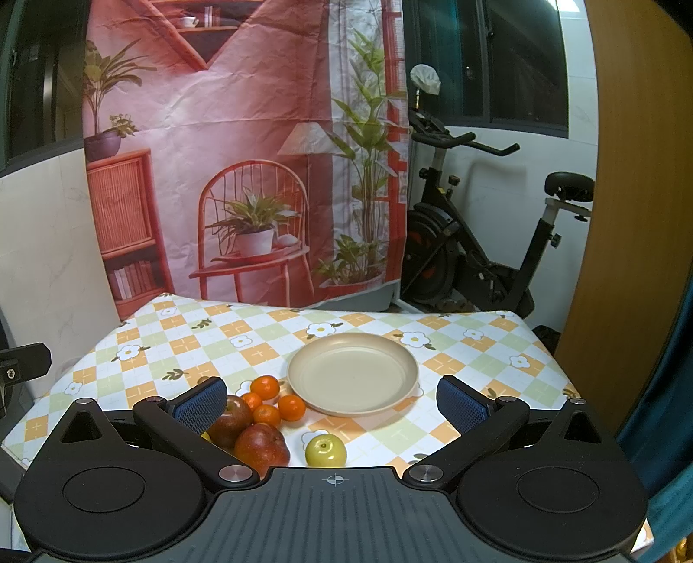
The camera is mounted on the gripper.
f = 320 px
How much farther off is the beige plate at (353, 375) than the spot at pixel (134, 543)? Reply in plain English.
The difference in camera distance, the beige plate at (353, 375) minus the spot at pixel (134, 543), is 46.4 centimetres.

Answer this for the image: the bench at (477, 347) closer to the camera than the spot at pixel (529, 257)? Answer yes or no.
Yes

Would the spot at pixel (195, 265) be farther from the viewpoint than the spot at pixel (596, 397)? Answer yes or no.
Yes

Estimate the true distance between the spot at pixel (529, 257) and the beige plate at (353, 375). Reply in plain English.
From the spot at pixel (529, 257) to the beige plate at (353, 375) it is 95.8 centimetres.

What's the 3D distance the spot at pixel (596, 397) to the bench at (477, 347)? Reply in plain English.
Going straight from the spot at pixel (596, 397) to the bench at (477, 347) covers 53.3 centimetres.

which is deeper the spot at pixel (564, 170) or the spot at pixel (523, 232)
Reply in plain English.
Of the spot at pixel (564, 170) and the spot at pixel (523, 232), the one sitting further away is the spot at pixel (523, 232).

